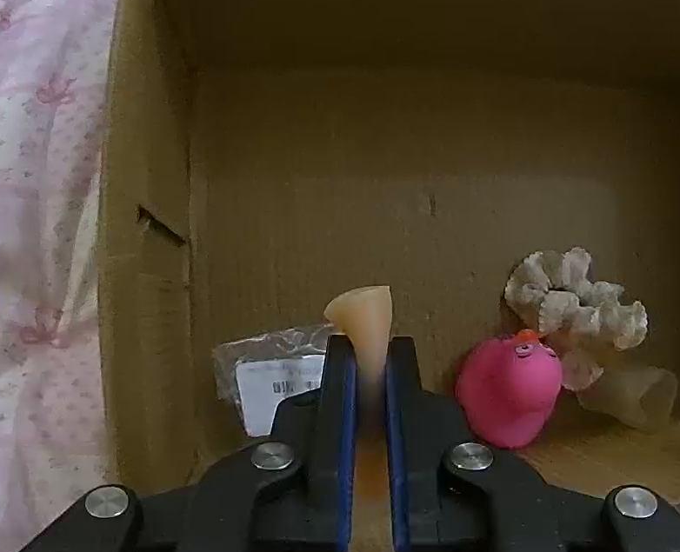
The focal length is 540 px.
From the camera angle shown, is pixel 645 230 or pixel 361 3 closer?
pixel 361 3

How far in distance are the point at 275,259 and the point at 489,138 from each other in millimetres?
114

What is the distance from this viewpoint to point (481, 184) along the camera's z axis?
23.8 centimetres

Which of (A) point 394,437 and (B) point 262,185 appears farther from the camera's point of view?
(B) point 262,185

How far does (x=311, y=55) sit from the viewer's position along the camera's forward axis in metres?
0.221

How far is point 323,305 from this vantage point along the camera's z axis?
0.226 metres

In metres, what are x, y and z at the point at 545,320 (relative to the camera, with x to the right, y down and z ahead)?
(0.086, 0.020, 0.215)

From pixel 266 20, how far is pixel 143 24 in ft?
0.208

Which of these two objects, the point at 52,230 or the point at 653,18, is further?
the point at 52,230

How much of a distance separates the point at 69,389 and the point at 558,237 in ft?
0.762

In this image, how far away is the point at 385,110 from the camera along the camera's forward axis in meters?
0.235

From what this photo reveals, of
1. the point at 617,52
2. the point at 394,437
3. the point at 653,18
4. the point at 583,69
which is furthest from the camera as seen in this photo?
the point at 583,69

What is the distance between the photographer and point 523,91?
0.243 metres

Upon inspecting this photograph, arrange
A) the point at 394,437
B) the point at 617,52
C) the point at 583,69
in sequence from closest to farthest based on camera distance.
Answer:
the point at 394,437
the point at 617,52
the point at 583,69

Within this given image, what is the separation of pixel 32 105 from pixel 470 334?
0.835 ft

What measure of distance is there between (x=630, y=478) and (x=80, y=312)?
23.7 cm

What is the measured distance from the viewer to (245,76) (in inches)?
9.02

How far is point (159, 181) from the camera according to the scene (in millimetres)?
170

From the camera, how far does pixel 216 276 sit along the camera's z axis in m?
0.222

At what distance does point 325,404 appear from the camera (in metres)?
0.097

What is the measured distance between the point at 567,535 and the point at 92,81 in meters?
0.299

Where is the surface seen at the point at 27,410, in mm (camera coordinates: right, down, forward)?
(-133, 61, 196)

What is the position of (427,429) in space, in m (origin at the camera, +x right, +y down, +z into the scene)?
(0.015, 0.027, 0.090)
